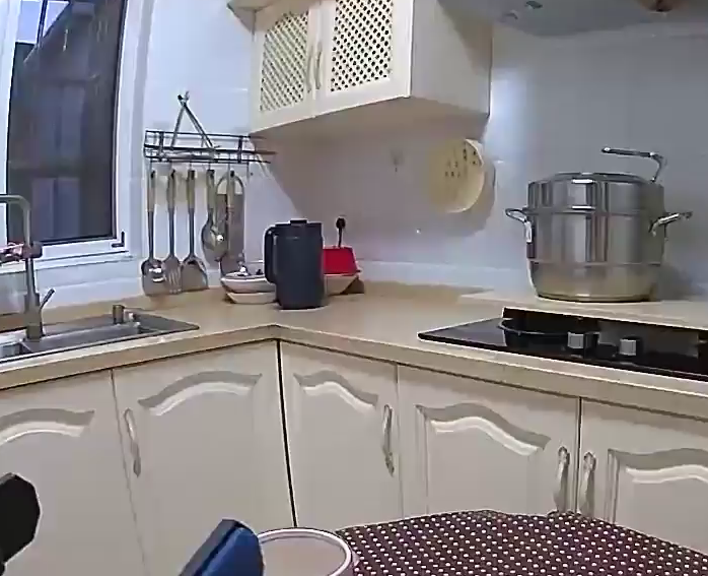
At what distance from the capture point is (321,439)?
4.586 ft

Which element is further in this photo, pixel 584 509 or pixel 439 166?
pixel 439 166

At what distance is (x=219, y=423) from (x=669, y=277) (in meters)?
1.09

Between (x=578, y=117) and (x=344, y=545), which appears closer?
(x=344, y=545)

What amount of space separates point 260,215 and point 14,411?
1.17m

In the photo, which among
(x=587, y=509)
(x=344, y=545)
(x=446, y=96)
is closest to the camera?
(x=344, y=545)

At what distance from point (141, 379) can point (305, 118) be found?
2.964ft

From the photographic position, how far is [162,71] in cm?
181.6

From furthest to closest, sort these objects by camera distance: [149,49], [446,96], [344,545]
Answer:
[149,49]
[446,96]
[344,545]

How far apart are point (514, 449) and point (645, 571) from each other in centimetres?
52.1

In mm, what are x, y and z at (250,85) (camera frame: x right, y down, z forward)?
(-371, -668, 2011)

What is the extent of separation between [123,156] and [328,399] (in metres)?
1.03

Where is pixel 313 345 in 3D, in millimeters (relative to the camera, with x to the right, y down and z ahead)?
(-90, 125, 1385)

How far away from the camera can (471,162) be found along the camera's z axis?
1.69 metres

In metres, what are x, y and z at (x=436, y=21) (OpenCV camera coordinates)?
(0.180, -0.681, 1.495)

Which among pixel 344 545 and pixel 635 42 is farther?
pixel 635 42

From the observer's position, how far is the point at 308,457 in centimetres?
144.8

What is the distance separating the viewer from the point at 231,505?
1413 millimetres

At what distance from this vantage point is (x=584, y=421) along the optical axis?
892 mm

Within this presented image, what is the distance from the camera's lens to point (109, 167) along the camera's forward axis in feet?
5.98

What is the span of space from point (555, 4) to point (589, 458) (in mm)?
1028

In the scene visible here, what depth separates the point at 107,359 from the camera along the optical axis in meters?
1.21

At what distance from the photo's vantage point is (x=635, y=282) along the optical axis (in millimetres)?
1084
